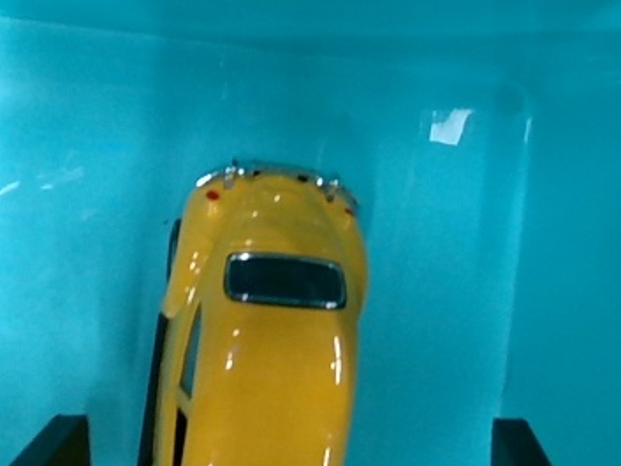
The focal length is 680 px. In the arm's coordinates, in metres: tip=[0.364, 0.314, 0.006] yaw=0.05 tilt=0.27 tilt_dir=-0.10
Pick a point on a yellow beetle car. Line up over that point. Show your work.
Yellow beetle car: at (250, 396)
Spot straight below the gripper: (293, 432)
Error right in the picture ≈ -0.012 m
Error up in the picture ≈ 0.022 m
Picture right, in the arm's axes = (cos(yaw), sin(yaw)) = (cos(0.05), sin(0.05)) = (0.999, 0.050)
Picture up, in the arm's axes = (-sin(yaw), cos(yaw)) = (-0.050, 0.999)
Move = error right × picture right + error up × picture up = -0.012 × (0.999, 0.050) + 0.022 × (-0.050, 0.999) = (-0.013, 0.021) m
Target = tip + move = (0.364, 0.314) + (-0.013, 0.021) = (0.351, 0.335) m
Distance to move = √((-0.013)² + 0.021²) = 0.025 m
Lined up already (within 0.02 m)? 0.025 ≥ 0.02, so no
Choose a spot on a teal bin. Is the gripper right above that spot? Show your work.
Teal bin: at (606, 127)
Spot straight below the gripper: (293, 432)
Error right in the picture ≈ 0.076 m
Error up in the picture ≈ 0.071 m
Picture right, in the arm's axes = (cos(yaw), sin(yaw)) = (cos(0.05), sin(0.05)) = (0.999, 0.050)
Picture up, in the arm's axes = (-sin(yaw), cos(yaw)) = (-0.050, 0.999)
Move = error right × picture right + error up × picture up = 0.076 × (0.999, 0.050) + 0.071 × (-0.050, 0.999) = (0.072, 0.075) m
Target = tip + move = (0.364, 0.314) + (0.072, 0.075) = (0.436, 0.389) m
Distance to move = √(0.072² + 0.075²) = 0.104 m
Lined up (within 0.02 m)? 0.104 ≥ 0.02, so no
